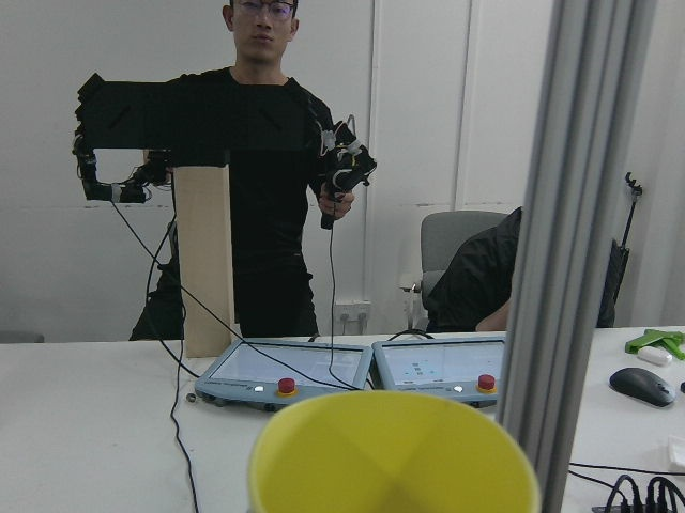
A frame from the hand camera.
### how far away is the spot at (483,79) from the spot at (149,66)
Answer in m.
1.420 m

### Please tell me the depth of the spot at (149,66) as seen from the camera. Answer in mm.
2025 mm

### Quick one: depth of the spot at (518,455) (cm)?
12.5 cm

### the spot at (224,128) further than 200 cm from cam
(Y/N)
N

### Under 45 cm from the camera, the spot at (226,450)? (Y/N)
N

